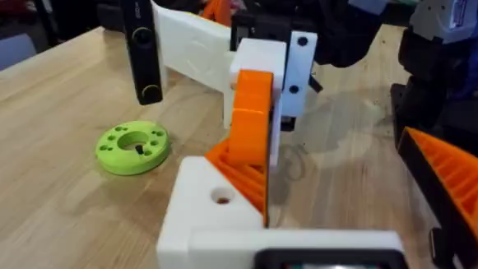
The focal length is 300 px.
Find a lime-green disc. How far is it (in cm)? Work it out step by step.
Pixel: (132, 150)
Edges: (96, 148), (169, 148)
Span in the image = 169 − 96 = 73 px
Actual span ≈ 8.8 cm
Depth = focal length × actual span / span in the image = 300 × 8.8 / 73 = 36.2 cm
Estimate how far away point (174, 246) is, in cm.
13.6
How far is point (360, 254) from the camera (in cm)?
12.2
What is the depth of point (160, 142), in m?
0.39
